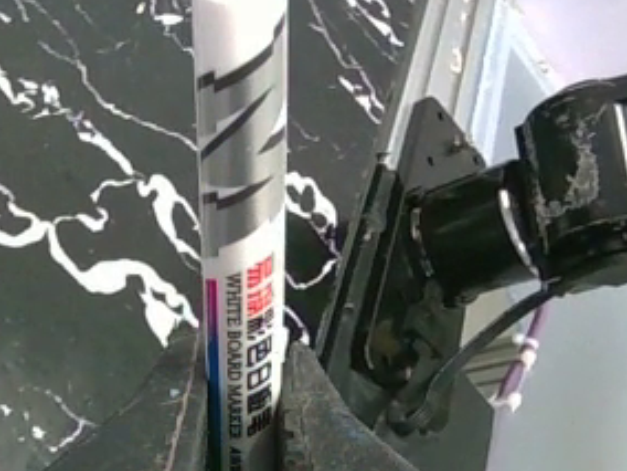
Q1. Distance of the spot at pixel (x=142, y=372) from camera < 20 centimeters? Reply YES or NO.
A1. NO

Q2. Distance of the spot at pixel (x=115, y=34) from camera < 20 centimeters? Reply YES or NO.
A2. NO

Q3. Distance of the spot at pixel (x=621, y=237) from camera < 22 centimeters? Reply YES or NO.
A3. NO

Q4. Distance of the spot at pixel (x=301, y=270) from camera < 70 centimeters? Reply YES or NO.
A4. YES

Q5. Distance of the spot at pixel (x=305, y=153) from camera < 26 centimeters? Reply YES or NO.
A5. NO

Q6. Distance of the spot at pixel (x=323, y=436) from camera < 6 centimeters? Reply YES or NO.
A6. NO

